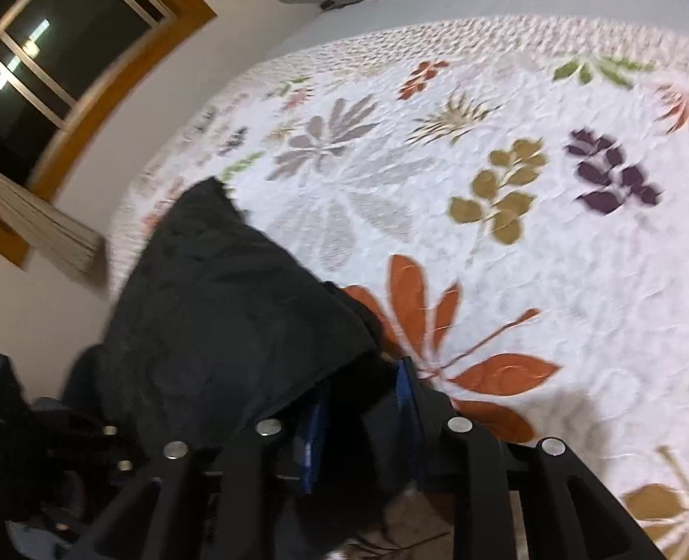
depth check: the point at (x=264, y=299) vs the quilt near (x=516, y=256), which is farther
the quilt near (x=516, y=256)
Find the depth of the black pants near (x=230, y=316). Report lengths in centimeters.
around 13.2 centimeters
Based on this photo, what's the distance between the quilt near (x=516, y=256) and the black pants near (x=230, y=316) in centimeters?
around 15.1 centimeters
